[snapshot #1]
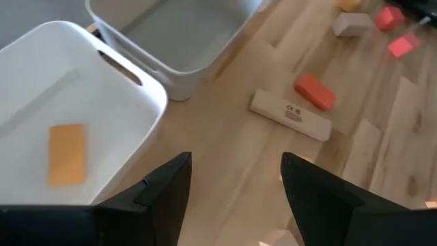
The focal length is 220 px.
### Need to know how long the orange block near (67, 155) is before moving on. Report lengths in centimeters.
6 centimetres

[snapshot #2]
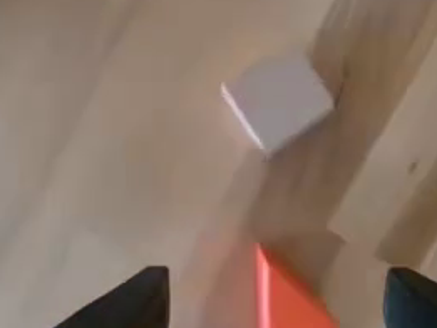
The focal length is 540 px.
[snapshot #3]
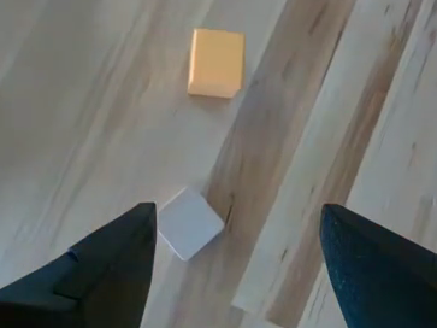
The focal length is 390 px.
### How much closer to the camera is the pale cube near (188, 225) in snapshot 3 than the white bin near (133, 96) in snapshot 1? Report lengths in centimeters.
6 centimetres

